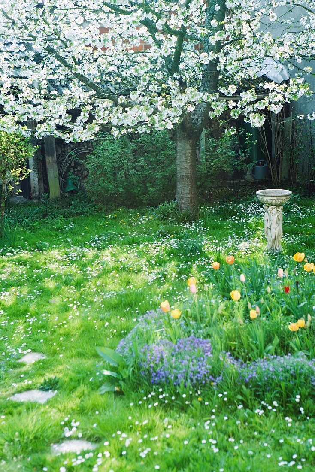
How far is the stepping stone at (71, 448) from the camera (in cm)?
266.2
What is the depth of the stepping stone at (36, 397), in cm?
329.9
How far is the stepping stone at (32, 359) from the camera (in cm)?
394.7
